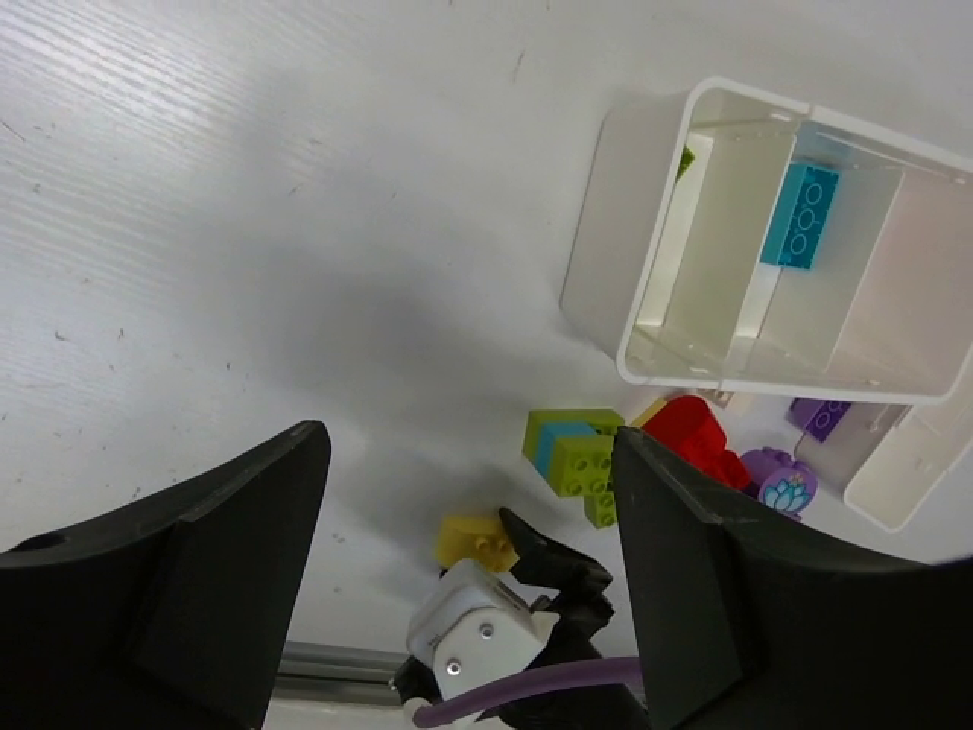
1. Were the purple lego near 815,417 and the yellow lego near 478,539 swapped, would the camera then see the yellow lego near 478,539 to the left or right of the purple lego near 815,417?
right
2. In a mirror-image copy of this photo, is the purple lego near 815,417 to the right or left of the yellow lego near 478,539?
left
